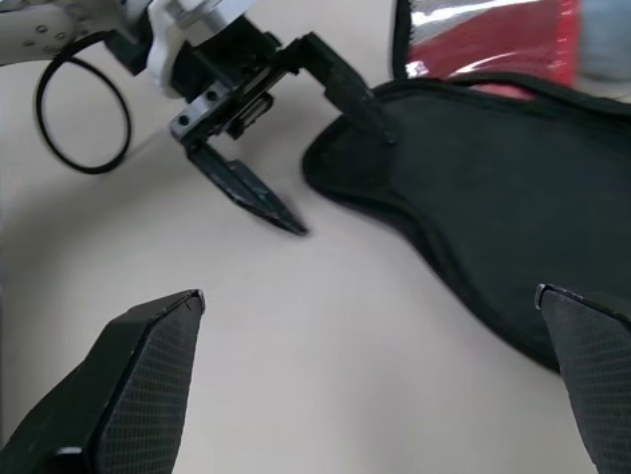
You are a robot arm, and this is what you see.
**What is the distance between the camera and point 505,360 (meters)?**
0.217 meters.

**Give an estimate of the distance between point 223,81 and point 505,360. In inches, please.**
It comes to 7.5 inches.

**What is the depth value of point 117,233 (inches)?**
Roughly 12.2 inches.

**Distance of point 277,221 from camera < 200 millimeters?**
No

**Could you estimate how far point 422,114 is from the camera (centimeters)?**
Roughly 32.0 centimeters from the viewpoint.

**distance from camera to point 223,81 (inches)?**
Around 10.8 inches.

